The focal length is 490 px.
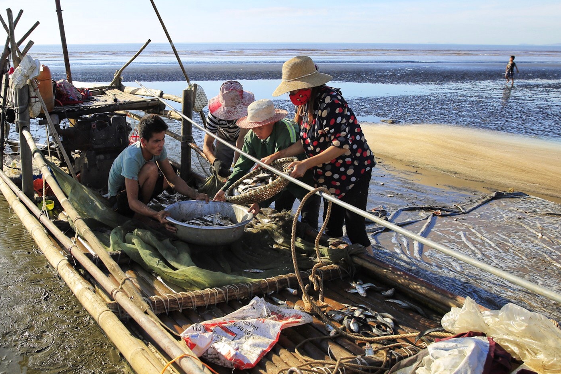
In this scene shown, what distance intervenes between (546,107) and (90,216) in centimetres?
1688

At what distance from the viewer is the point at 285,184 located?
4.07 m

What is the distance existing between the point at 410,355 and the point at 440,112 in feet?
47.5

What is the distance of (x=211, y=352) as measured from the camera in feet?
9.50

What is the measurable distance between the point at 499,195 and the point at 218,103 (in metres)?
4.37

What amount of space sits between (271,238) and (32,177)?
11.8ft

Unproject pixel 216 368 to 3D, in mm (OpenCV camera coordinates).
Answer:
(-367, 1057, 2873)

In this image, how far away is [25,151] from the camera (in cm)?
606

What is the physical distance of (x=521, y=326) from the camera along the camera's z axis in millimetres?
2270

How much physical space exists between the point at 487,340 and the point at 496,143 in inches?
397

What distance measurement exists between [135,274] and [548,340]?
3.08 meters

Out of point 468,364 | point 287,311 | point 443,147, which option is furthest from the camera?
point 443,147

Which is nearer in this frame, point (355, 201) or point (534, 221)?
point (355, 201)

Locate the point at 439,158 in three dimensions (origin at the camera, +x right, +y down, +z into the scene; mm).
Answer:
(3335, -594, 9938)

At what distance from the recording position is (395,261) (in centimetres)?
515

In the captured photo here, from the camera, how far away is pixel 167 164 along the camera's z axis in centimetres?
488

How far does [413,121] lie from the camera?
1450 cm

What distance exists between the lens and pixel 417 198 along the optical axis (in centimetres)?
732

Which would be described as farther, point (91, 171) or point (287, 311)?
point (91, 171)

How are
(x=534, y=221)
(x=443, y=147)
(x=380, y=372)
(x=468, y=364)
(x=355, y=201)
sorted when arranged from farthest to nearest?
(x=443, y=147) → (x=534, y=221) → (x=355, y=201) → (x=380, y=372) → (x=468, y=364)

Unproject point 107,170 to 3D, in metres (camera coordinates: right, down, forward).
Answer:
(-2.22, -0.21, 6.54)

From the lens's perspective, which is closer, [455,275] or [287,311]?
[287,311]

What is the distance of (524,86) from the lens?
976 inches
